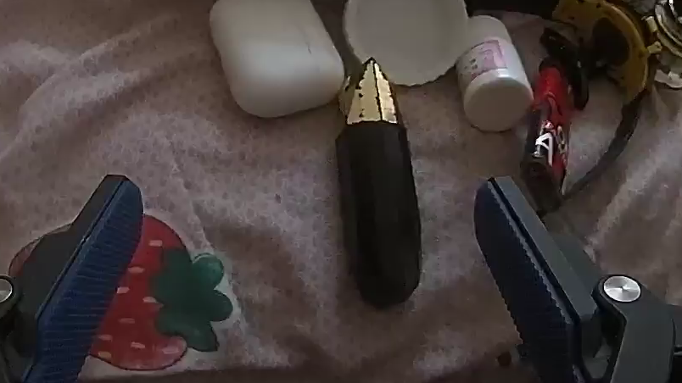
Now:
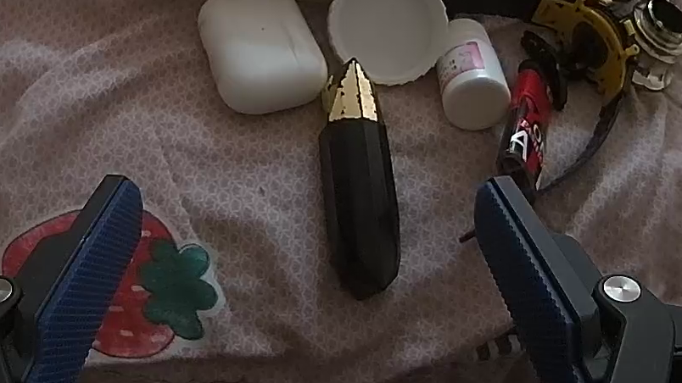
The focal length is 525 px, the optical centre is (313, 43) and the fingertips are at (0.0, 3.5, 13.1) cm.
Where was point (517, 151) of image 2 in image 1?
[541, 154]
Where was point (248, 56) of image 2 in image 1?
[262, 56]
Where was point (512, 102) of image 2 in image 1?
[535, 103]
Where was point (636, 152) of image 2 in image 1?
[659, 153]
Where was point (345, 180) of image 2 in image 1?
[364, 185]
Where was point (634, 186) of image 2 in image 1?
[658, 188]
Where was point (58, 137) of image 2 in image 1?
[64, 143]
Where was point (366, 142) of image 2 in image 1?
[385, 145]
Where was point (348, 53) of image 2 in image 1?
[365, 53]
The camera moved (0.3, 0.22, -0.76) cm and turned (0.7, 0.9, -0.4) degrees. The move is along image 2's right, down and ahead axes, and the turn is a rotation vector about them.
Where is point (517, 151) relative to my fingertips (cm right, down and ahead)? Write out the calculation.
Match in image 1: (541, 154)
Lens distortion: too large to triangulate
Depth: about 16.1 cm
Right of the camera: about 6.7 cm
Down from the camera: about 3.5 cm
Offset = (right, down, depth) - fingertips = (6.7, 3.5, 16.1) - (0.0, 3.5, 13.1) = (6.7, 0.0, 3.0) cm
Between the fingers? no
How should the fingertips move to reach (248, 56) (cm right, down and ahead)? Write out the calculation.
Match in image 1: (262, 56)
Lens distortion: small
Without the rotation = (262, 56) rotated by (-0.7, -0.9, 0.4) degrees = (254, 62)
Disparity in x = 254 - 248 = 6 px, too small to triangulate
Depth: about 20.1 cm
Right of the camera = (x - centre x) * depth / focal length = (248 - 313) * 20.1 / 525 = -2.5 cm
Down from the camera = (y - centre y) * depth / focal length = (56 - 43) * 20.1 / 525 = 0.5 cm
Offset = (right, down, depth) - fingertips = (-2.5, 0.5, 20.1) - (0.0, 3.5, 13.1) = (-2.5, -3.0, 7.0) cm
Between the fingers? no
